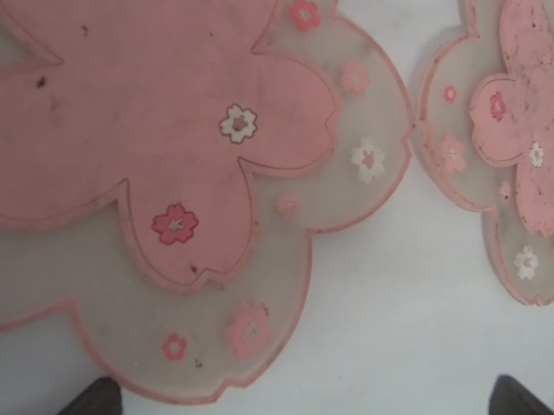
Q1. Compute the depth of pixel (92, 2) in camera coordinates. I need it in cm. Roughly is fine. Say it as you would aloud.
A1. ten centimetres

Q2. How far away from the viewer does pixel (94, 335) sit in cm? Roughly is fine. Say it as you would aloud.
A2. ten centimetres

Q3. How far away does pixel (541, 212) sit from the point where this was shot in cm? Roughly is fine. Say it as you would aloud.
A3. seventeen centimetres

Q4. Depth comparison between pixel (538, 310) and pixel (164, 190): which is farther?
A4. pixel (538, 310)

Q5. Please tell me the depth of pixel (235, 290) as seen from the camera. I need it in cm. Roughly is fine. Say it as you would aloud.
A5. eleven centimetres

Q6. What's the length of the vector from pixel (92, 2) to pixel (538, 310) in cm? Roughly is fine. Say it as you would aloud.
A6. twenty centimetres

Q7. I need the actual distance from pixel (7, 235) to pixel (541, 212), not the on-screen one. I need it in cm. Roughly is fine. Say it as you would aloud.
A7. twenty centimetres

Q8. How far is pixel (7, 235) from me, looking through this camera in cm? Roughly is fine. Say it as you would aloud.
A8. nine centimetres

